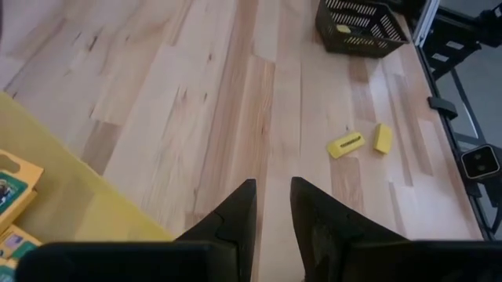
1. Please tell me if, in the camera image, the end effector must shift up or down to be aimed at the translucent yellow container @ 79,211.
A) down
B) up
A) down
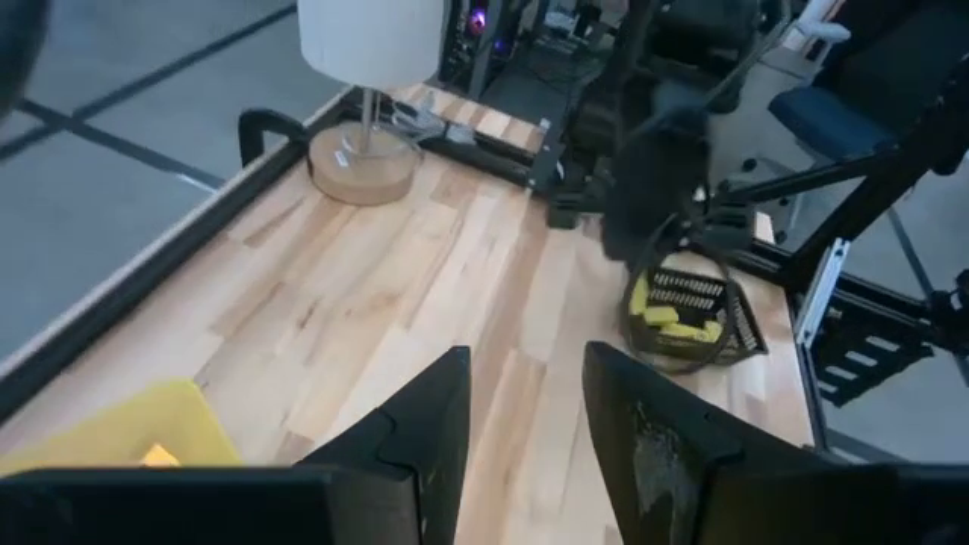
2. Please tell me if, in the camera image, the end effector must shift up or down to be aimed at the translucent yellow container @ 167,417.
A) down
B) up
A) down
